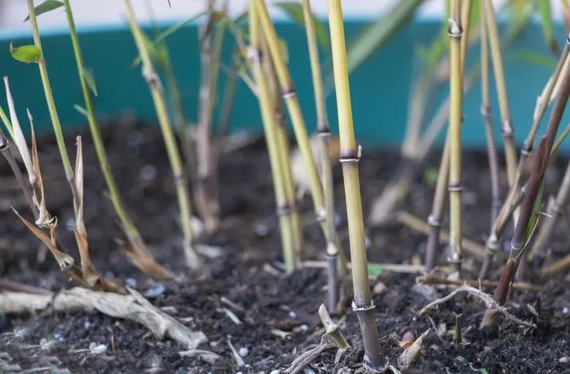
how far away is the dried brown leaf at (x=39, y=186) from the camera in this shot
713 mm

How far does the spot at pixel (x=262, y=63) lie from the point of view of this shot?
823 mm

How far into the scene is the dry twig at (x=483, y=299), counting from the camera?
722 mm

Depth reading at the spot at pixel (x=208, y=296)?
836 mm

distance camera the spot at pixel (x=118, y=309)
773 mm

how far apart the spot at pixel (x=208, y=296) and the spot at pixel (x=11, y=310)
146 mm

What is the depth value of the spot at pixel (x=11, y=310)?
817 mm

